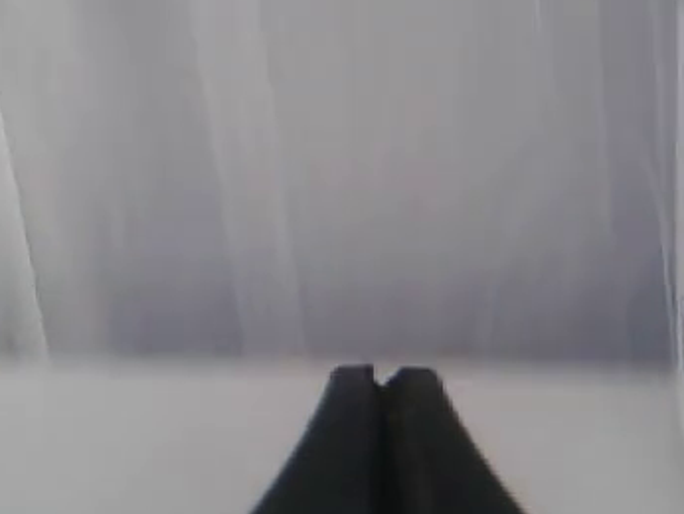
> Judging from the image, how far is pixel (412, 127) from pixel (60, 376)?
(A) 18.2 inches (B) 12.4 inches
(B)
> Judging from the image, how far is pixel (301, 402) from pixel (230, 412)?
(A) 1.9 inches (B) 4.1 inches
(A)
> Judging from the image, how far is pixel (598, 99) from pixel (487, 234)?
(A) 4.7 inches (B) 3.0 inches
(A)
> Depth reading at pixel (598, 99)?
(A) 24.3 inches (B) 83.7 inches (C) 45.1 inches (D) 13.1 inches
(A)
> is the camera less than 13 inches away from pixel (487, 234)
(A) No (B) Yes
(A)
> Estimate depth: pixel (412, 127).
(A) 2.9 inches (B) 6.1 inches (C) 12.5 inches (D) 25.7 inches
(D)
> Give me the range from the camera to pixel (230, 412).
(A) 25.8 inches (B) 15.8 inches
(A)
